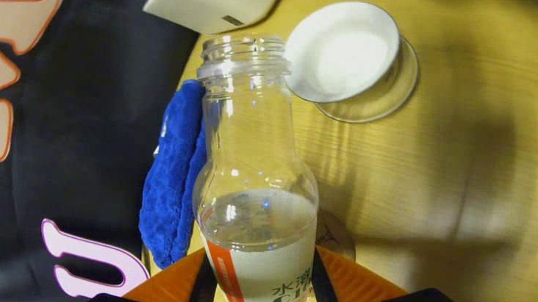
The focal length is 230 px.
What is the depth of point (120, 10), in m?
0.32
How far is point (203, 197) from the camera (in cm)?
9.4
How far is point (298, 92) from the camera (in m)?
0.14
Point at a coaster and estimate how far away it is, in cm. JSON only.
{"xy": [336, 236], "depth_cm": 15.1}
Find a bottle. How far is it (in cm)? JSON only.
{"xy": [256, 179], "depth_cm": 8.8}
